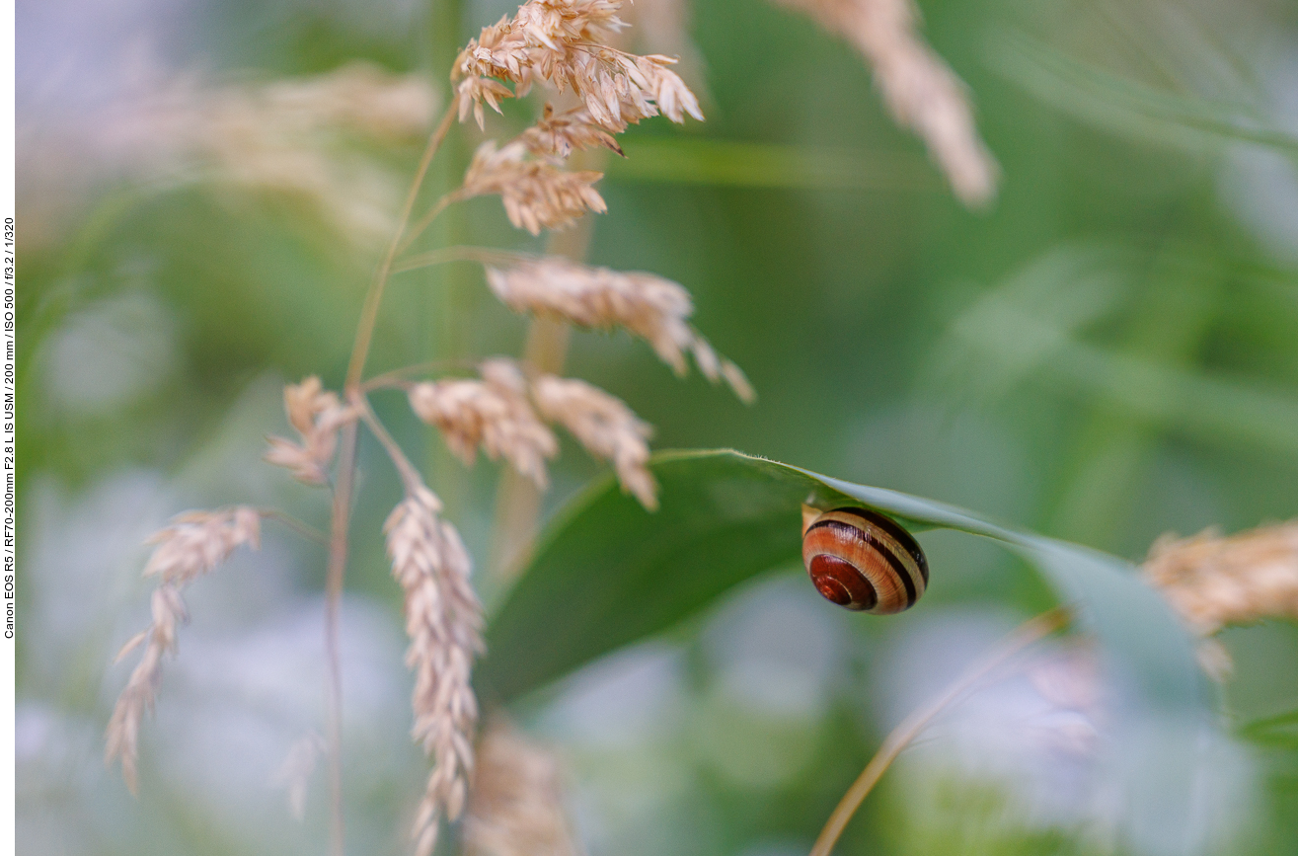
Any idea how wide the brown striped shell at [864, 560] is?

0.8 inches

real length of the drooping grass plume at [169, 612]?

1.4 inches

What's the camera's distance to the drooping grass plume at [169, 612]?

5.1 inches

